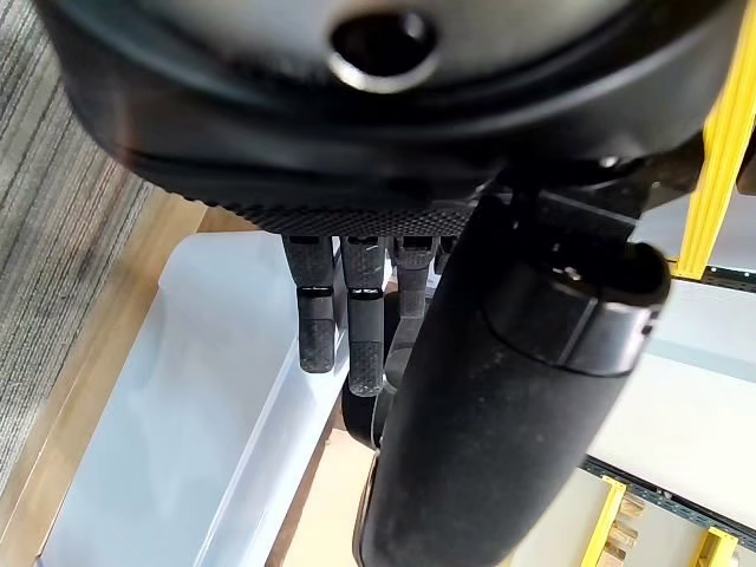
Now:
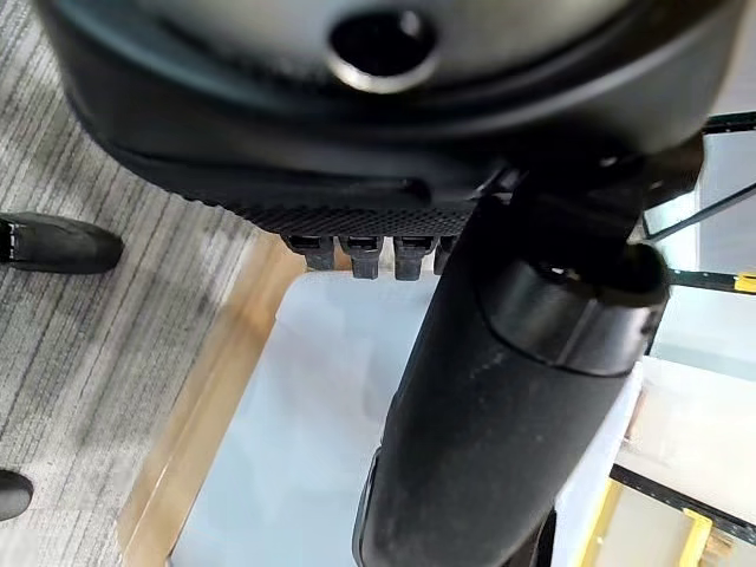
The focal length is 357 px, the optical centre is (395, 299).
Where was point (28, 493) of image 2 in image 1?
out of view
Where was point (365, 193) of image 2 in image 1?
on the gripper
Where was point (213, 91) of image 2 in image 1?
on the gripper
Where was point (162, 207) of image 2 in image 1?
[24, 148]
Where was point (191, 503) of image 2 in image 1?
[63, 497]
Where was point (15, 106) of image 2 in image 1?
out of view
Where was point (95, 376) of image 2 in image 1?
out of view
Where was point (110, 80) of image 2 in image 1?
on the gripper
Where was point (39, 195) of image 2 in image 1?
out of view
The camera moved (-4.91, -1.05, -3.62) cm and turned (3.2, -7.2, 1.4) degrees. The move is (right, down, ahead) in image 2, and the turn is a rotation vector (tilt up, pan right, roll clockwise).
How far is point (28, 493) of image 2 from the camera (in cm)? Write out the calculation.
In image 1: out of view, so can't triangulate
Depth: about 46.2 cm
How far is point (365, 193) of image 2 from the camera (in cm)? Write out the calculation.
In image 1: it moves with the camera, so can't triangulate
Depth: about 6.2 cm
